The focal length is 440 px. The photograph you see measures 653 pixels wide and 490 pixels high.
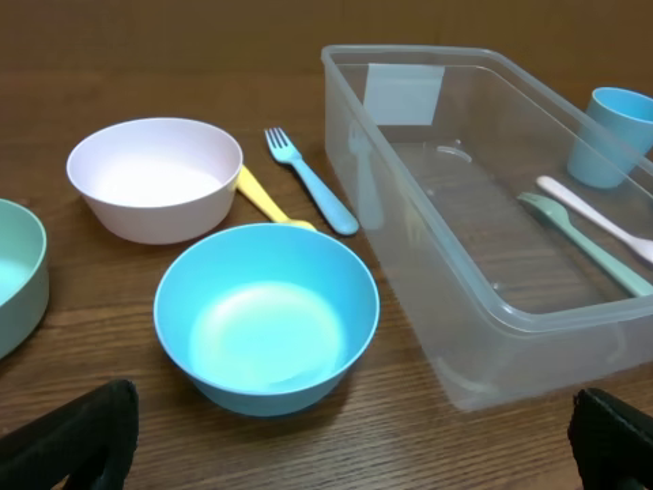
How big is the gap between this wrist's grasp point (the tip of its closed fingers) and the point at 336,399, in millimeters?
165

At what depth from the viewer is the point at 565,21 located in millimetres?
636

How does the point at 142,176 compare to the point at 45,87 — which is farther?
the point at 45,87

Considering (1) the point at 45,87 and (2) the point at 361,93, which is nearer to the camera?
(2) the point at 361,93

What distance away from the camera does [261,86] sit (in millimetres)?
551

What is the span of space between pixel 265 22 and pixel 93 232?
356mm

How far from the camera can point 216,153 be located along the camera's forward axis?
0.37 m

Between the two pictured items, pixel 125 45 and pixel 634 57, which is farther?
pixel 634 57

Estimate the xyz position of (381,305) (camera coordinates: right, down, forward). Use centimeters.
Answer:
(3.9, 4.2, 30.5)

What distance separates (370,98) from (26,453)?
1.337 ft

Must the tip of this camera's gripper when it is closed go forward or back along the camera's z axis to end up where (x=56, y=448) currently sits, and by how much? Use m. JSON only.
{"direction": "back", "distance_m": 0.022}

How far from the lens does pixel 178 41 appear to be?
54.5cm

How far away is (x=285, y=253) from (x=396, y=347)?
94mm

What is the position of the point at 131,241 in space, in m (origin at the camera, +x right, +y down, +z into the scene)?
(-0.142, -0.002, 0.332)

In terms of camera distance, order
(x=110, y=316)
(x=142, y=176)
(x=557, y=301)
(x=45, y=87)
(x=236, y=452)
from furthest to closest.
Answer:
1. (x=45, y=87)
2. (x=142, y=176)
3. (x=557, y=301)
4. (x=110, y=316)
5. (x=236, y=452)

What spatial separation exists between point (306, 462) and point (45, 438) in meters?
0.18

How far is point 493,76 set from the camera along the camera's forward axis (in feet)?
1.37

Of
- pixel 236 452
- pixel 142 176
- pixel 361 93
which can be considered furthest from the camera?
pixel 361 93

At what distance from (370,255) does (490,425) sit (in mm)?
148

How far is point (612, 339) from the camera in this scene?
21.4 centimetres

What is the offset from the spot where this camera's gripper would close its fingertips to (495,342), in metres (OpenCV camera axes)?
(0.069, 0.009, 0.095)

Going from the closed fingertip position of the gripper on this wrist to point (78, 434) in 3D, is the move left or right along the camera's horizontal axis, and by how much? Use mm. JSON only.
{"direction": "left", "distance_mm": 48}

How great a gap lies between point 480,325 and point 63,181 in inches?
13.86

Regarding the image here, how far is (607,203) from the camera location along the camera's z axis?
12.09 inches

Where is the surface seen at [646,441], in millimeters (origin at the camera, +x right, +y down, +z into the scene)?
(52, 32, 67)

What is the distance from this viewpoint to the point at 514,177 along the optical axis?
0.41m

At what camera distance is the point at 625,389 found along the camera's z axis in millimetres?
268
